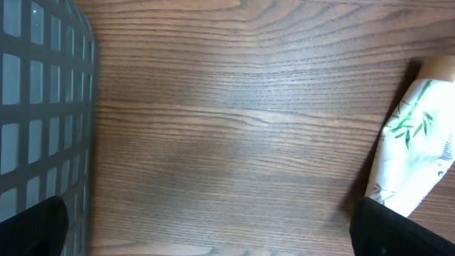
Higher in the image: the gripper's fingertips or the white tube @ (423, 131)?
The white tube @ (423, 131) is higher in the image.

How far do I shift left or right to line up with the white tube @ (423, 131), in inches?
Approximately 9 in to the right.

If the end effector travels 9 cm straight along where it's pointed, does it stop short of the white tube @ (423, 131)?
Yes.

